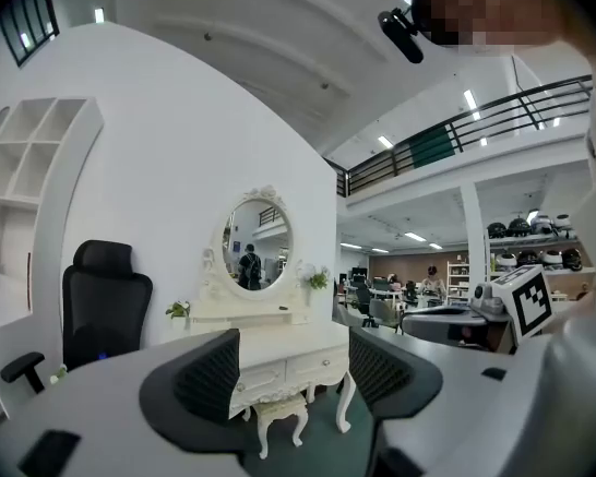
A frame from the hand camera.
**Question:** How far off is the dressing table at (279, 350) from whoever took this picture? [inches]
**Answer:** ~23.5 in

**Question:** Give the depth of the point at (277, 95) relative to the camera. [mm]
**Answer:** ~3783 mm

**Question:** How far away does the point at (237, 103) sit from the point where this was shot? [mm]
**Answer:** ~1076 mm

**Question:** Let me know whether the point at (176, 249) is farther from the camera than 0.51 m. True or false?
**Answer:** true

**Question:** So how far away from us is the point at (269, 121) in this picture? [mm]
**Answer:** ~1208 mm

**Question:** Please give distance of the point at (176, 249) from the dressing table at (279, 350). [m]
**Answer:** ~0.755 m

